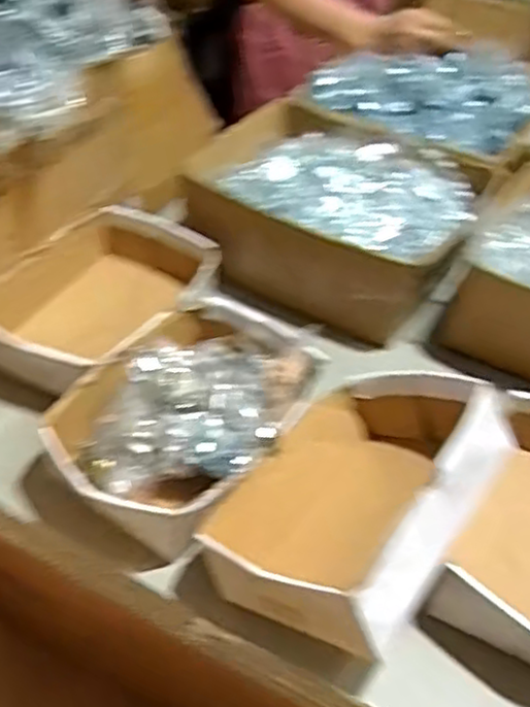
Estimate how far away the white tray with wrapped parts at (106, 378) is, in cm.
71.4
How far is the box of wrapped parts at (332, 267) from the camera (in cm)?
92.9
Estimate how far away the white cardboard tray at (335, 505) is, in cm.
62.5
